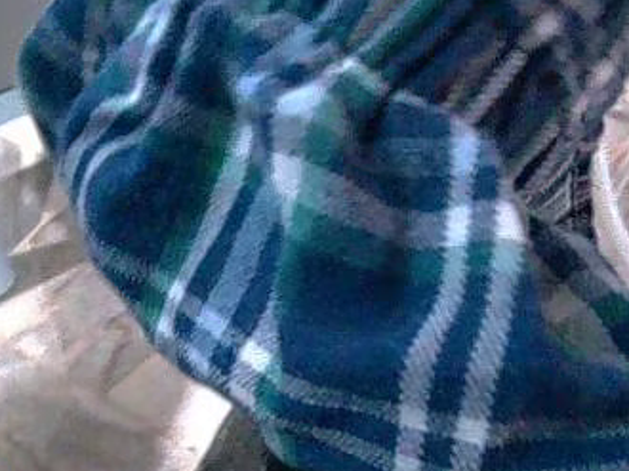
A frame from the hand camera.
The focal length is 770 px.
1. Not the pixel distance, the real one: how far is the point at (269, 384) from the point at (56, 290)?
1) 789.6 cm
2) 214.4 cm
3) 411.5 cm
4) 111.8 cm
4) 111.8 cm
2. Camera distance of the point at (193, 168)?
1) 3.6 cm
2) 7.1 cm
2) 7.1 cm
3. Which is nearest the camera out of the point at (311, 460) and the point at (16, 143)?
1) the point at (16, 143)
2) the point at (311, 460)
2) the point at (311, 460)
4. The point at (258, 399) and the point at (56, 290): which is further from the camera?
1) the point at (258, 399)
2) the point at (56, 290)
2) the point at (56, 290)
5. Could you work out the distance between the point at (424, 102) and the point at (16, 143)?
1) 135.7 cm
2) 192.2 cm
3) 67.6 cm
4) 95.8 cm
1) 135.7 cm
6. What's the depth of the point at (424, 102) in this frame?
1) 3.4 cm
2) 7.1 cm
2) 7.1 cm
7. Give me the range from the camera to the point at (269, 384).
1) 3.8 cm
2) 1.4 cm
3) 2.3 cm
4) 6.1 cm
4) 6.1 cm
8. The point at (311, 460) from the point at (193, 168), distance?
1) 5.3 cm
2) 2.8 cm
2) 2.8 cm
